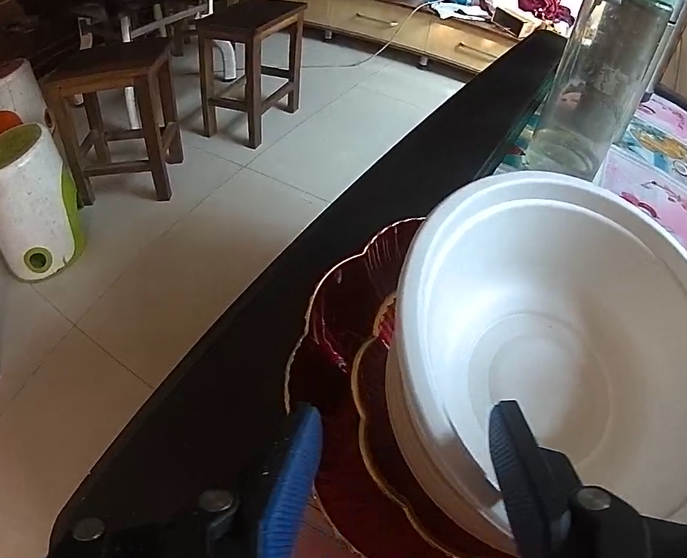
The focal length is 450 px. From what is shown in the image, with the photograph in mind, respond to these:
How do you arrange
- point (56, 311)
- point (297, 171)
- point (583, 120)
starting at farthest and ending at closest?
point (297, 171) → point (56, 311) → point (583, 120)

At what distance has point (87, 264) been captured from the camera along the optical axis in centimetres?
120.4

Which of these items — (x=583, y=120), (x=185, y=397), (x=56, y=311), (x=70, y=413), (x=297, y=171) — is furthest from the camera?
(x=297, y=171)

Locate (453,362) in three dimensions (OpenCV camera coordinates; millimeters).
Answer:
(41, 31, 164)

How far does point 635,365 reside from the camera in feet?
0.546

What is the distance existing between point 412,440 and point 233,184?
1415 millimetres

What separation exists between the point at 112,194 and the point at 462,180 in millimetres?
1410

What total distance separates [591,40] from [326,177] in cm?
126.4

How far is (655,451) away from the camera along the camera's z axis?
14.1 centimetres

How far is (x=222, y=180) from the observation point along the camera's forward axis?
1.448m

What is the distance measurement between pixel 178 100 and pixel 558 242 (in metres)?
1.985

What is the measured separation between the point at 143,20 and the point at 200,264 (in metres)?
1.134

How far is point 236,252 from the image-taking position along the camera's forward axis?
125.2cm

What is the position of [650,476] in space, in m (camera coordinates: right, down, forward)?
(0.117, 0.077, 0.133)

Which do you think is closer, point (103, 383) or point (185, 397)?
point (185, 397)

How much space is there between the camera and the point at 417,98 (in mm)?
1892

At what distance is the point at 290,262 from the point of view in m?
0.265

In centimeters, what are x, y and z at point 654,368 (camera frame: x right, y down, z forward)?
(13.4, 3.9, 16.0)

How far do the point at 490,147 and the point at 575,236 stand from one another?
0.689 ft

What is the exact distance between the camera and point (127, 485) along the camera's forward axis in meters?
0.174

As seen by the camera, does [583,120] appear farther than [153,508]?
Yes

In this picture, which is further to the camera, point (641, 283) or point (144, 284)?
point (144, 284)

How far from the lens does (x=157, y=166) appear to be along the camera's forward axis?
1.299 meters
